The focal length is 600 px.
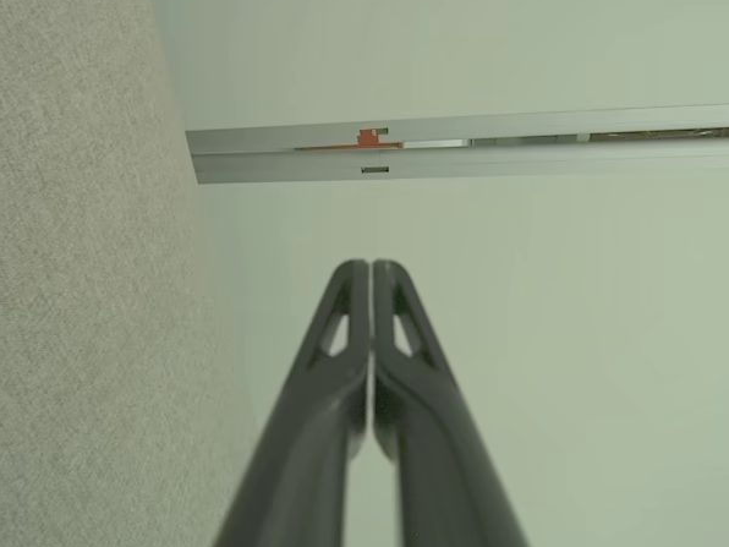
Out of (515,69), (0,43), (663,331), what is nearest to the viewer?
(0,43)

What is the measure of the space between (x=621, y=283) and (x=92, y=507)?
755 millimetres

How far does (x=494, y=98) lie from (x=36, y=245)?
579 millimetres

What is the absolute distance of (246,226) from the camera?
0.82 meters

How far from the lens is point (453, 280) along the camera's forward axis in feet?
2.80

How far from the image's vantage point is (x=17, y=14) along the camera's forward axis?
22.0 cm

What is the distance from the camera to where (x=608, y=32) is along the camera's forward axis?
25.27 inches

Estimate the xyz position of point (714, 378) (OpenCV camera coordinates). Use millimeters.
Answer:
(543, 162, 929)

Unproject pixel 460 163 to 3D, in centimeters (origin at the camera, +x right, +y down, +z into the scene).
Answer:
(12.3, -14.1, 75.0)

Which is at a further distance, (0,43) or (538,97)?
(538,97)

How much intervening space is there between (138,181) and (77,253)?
0.252 feet

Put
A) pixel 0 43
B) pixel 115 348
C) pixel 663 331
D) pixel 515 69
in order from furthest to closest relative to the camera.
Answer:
pixel 663 331 → pixel 515 69 → pixel 115 348 → pixel 0 43

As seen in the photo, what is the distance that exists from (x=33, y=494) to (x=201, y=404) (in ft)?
0.59

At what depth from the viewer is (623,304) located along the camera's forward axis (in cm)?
86.3

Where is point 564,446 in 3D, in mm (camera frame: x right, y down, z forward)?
(345, 295, 1039)

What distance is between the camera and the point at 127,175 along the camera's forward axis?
30.8 centimetres

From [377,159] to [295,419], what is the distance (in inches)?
27.70

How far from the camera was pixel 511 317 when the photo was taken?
34.87 inches

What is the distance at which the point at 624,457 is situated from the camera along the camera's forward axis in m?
1.03

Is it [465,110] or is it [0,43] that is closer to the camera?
[0,43]

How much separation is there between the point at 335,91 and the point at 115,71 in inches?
16.92

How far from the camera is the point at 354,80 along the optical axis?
2.274 ft

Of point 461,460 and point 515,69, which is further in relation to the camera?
point 515,69
